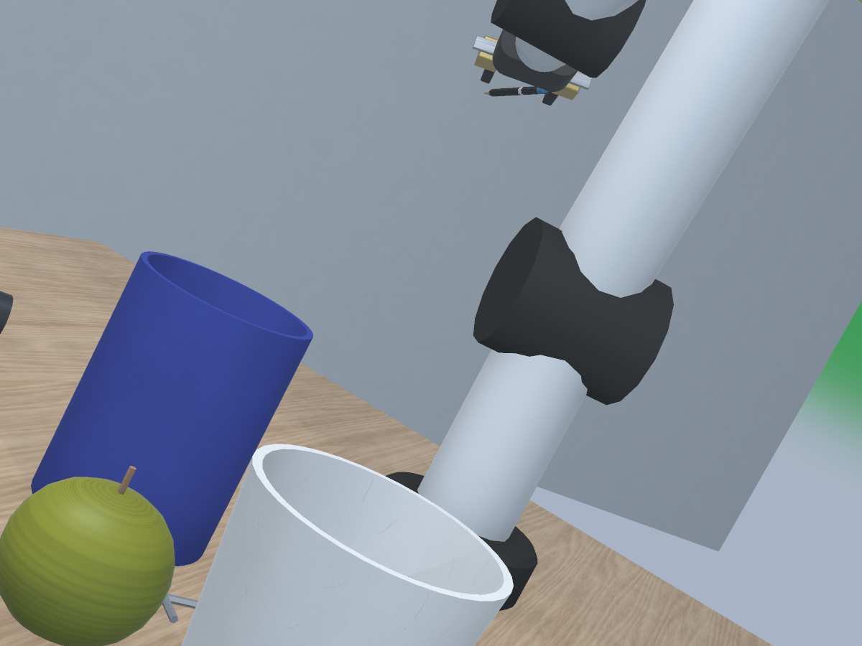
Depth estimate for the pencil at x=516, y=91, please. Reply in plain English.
It's about 112 centimetres away.
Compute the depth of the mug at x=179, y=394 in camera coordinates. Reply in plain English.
49 centimetres or so.
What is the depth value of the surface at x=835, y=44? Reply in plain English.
504 centimetres.
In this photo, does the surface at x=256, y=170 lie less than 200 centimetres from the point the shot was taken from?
No
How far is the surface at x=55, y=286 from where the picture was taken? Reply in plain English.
Estimated at 86 centimetres.
